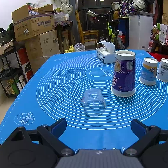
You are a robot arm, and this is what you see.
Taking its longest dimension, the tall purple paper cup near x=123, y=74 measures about 139mm.
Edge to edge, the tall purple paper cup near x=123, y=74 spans 63mm.
